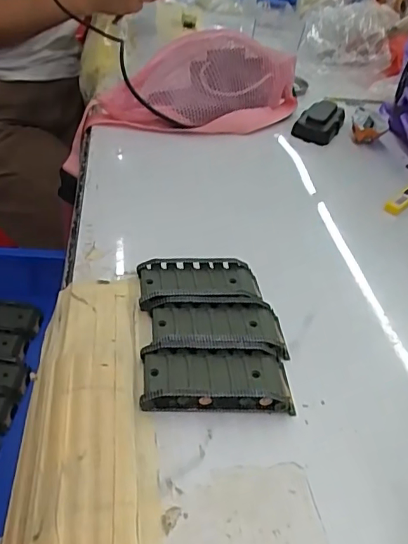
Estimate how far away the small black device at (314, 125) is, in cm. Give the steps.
Edges: (335, 102), (306, 141)
True span ≈ 6.6 cm
Apparent span = √((335 − 306)² + (141 − 102)²) = 49 px
Focal length ≈ 510 px
Depth = focal length × true span ÷ apparent span = 510 × 6.6 ÷ 49 = 68.7 cm
